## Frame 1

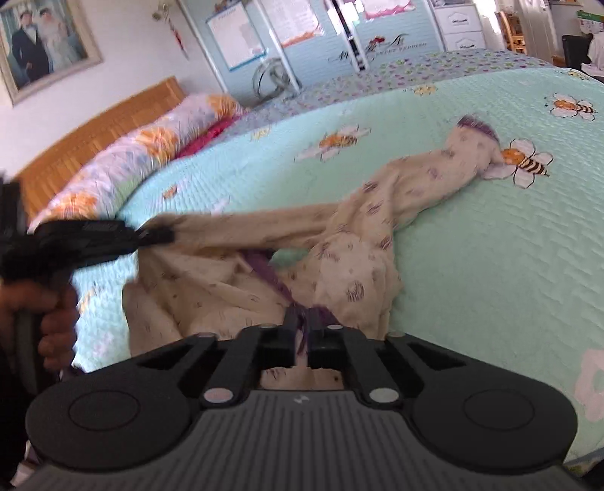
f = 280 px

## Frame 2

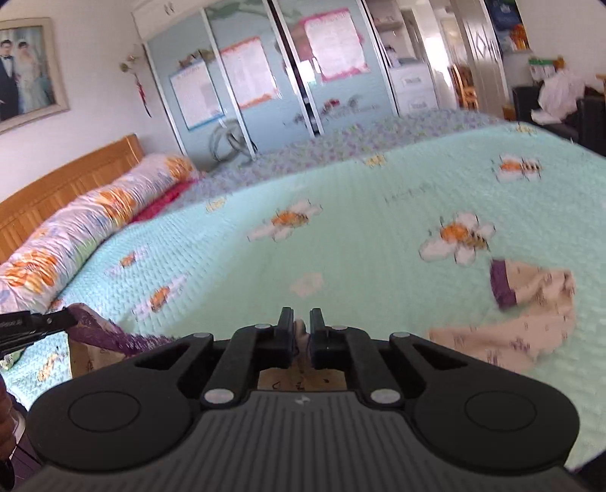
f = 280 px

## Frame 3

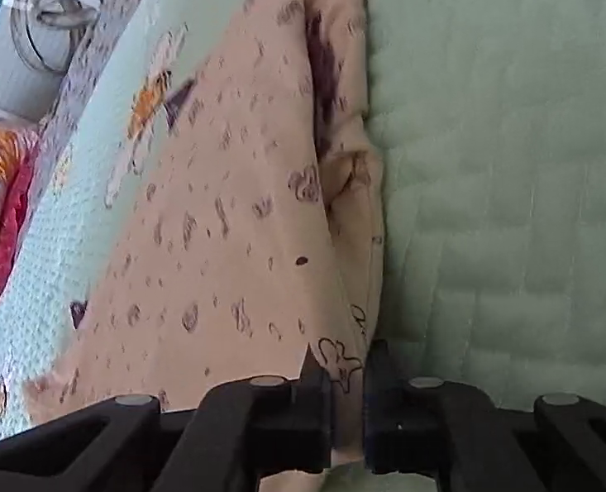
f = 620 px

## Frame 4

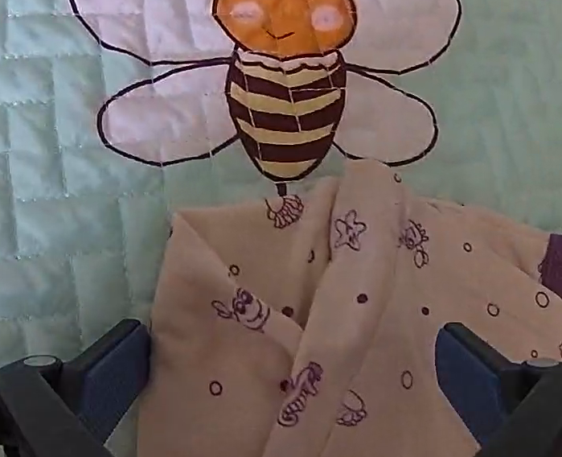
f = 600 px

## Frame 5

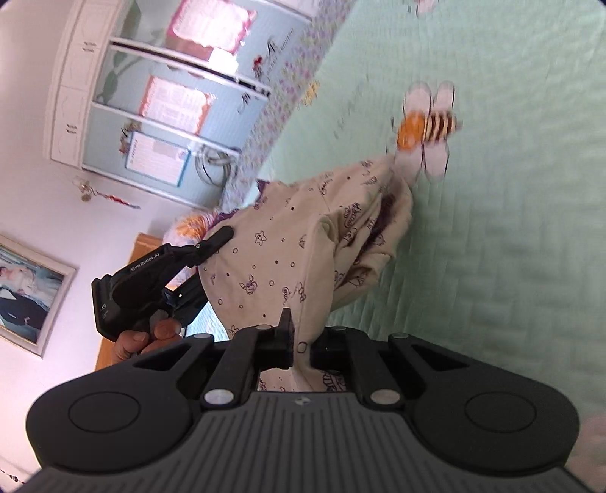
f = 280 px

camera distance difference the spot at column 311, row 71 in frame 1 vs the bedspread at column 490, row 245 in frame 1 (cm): 196.3
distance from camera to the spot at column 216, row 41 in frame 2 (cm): 195.1
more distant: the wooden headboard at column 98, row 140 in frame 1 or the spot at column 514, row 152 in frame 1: wooden headboard at column 98, row 140 in frame 1
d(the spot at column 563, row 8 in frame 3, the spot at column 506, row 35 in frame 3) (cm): 2.1
